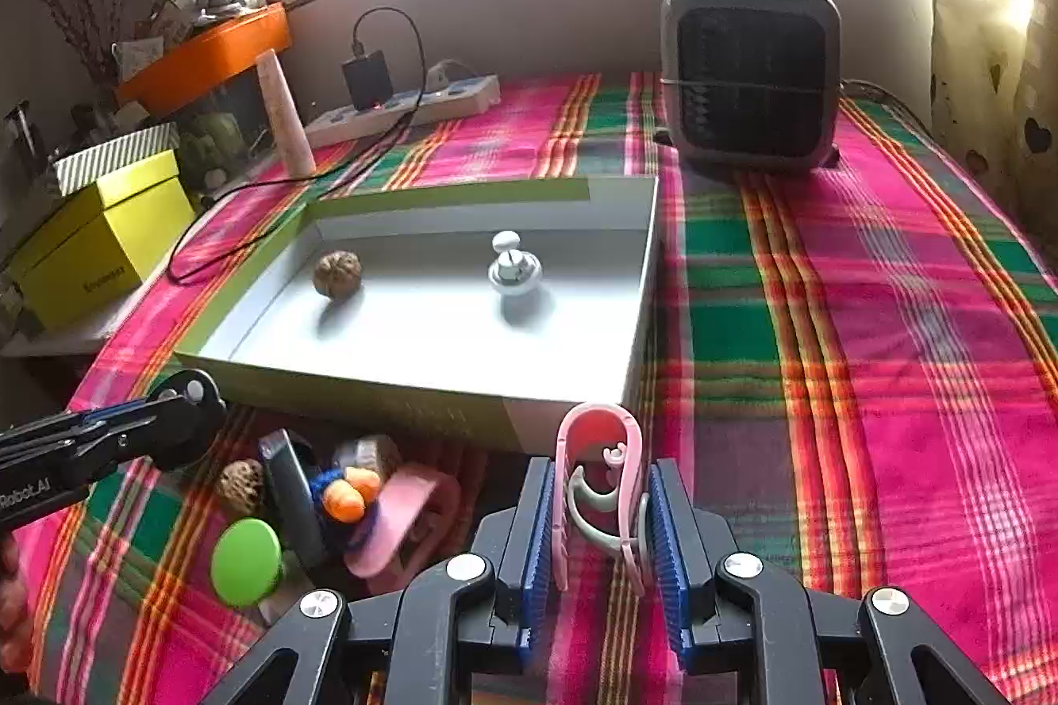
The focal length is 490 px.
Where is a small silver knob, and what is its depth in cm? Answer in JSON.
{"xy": [514, 273], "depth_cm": 22.5}
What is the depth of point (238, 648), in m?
0.121
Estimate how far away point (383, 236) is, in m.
0.294
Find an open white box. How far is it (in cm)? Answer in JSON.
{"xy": [411, 385], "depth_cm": 15.4}
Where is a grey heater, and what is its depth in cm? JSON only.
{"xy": [752, 72], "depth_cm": 25.6}
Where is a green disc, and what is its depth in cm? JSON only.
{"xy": [246, 561], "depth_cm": 11.9}
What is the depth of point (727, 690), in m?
0.112
